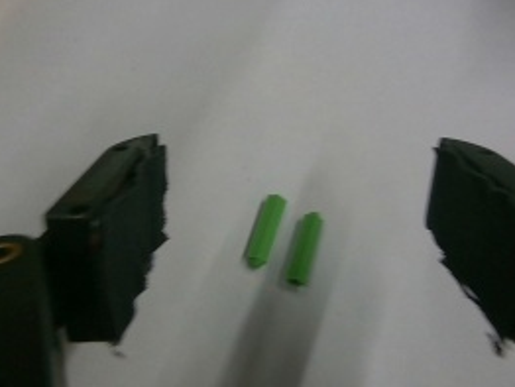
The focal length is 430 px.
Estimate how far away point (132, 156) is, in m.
0.087
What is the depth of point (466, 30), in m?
0.217
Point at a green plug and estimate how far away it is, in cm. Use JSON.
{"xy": [270, 215], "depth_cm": 14.7}
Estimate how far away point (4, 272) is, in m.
0.062
